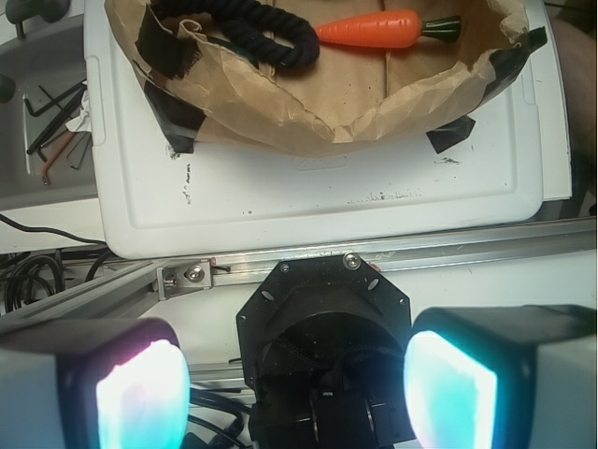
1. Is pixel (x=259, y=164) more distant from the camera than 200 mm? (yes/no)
Yes
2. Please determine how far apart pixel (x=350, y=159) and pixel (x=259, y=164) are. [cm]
Around 7.3 cm, point to point.
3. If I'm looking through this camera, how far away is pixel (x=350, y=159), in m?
Around 0.245 m.
